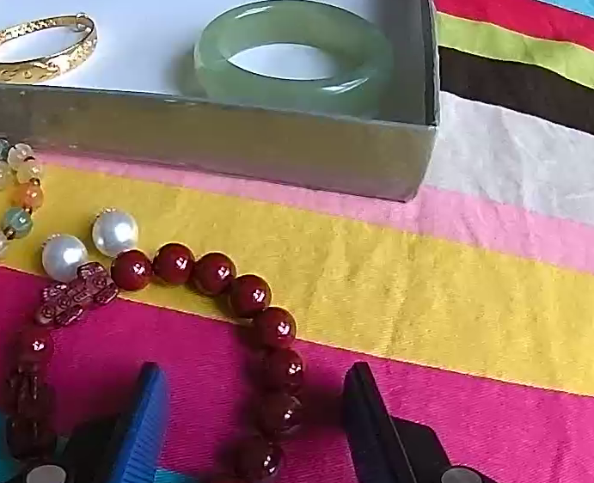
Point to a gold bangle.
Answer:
(37, 45)

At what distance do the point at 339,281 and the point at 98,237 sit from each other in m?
0.069

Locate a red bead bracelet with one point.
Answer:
(256, 303)

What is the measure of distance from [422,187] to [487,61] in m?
0.106

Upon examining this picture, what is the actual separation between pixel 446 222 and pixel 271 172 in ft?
0.190

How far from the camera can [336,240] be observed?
6.19 inches

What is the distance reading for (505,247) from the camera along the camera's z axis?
16.0 cm

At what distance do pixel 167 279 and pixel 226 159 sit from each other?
0.148ft

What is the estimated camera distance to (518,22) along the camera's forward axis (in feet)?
0.890

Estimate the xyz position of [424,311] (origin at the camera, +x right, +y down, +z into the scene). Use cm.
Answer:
(3.5, 1.9, 14.3)

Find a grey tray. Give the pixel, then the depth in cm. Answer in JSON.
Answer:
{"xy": [170, 131], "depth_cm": 15.8}

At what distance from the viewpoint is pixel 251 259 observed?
151 mm

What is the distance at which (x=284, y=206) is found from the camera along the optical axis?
16.5 cm

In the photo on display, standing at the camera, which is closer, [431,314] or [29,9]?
[431,314]

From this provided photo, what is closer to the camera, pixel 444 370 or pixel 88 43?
pixel 444 370

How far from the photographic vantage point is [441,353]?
0.442 feet

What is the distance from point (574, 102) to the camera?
0.220 metres

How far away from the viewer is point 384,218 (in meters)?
0.164

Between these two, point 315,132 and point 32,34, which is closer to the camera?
point 315,132

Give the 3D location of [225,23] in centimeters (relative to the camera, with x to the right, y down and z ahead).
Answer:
(-2.8, -8.8, 20.0)
